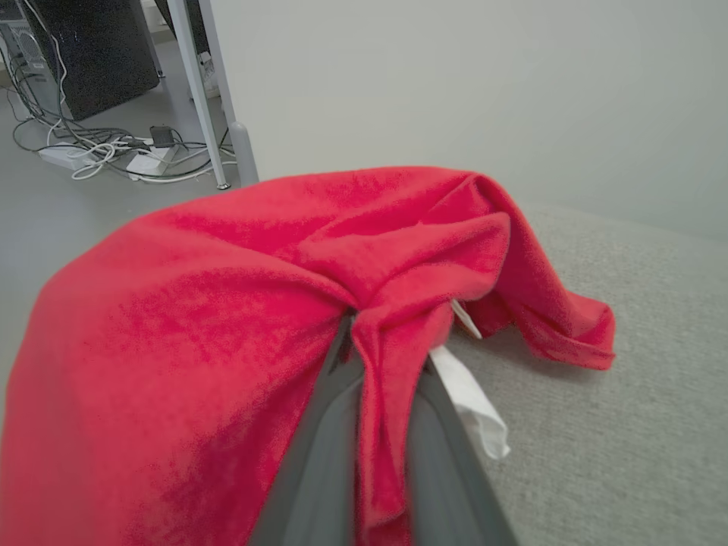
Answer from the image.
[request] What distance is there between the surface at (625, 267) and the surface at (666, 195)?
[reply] approximately 41.5 cm
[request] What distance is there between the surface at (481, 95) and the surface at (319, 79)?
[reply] approximately 28.0 cm
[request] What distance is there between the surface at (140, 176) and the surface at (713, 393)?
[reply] approximately 140.2 cm
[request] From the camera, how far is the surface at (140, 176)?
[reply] approximately 120.5 cm
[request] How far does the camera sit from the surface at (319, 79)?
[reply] approximately 65.8 cm
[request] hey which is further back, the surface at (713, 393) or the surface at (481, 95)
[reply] the surface at (481, 95)
